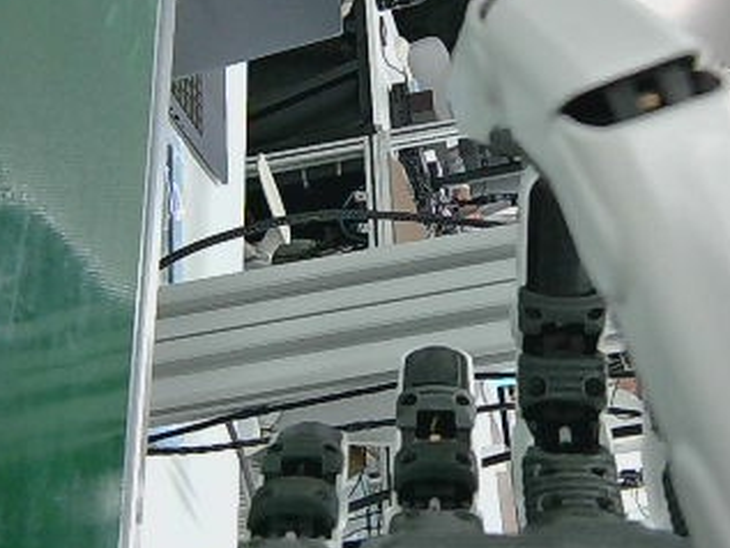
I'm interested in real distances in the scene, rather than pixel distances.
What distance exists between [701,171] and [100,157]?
0.280 meters

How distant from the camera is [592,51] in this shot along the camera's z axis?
0.333 feet

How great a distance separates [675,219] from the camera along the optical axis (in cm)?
9.0

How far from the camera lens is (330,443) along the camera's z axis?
0.718 ft

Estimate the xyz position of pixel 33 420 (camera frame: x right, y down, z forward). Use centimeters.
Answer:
(-8.3, 3.7, 27.8)

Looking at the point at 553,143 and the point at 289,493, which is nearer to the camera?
the point at 553,143

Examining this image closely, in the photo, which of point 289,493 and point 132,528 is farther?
point 132,528

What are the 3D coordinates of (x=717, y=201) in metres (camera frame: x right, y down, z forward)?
(0.030, -0.006, 0.090)

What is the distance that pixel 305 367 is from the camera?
1.616 ft

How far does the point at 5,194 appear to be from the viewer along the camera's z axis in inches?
10.99

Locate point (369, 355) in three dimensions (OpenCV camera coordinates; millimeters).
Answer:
(2, 37, 487)

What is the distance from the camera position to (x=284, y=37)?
1157 mm

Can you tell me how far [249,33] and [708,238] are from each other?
3.692 ft

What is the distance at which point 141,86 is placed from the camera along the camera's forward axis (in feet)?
1.306

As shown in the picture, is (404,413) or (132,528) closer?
(404,413)

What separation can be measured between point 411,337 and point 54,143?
0.213 metres

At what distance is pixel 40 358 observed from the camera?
285 mm

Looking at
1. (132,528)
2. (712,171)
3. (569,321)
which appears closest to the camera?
(712,171)

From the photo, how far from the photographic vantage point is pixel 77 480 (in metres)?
0.297

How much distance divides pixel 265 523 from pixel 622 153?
129 mm

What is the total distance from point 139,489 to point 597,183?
0.271 m

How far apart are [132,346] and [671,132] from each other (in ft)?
0.912

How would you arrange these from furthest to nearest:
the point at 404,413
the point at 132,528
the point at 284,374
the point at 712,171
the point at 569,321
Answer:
the point at 284,374
the point at 132,528
the point at 404,413
the point at 569,321
the point at 712,171
